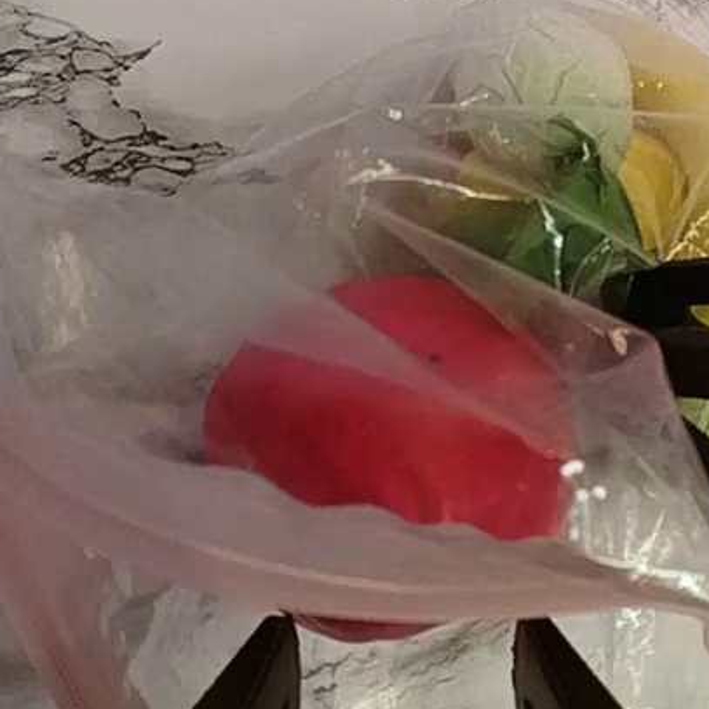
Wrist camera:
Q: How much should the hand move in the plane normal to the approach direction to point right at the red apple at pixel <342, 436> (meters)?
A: Go 0.011 m left and 0.032 m up.
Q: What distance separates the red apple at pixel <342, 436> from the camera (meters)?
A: Close to 0.096 m.
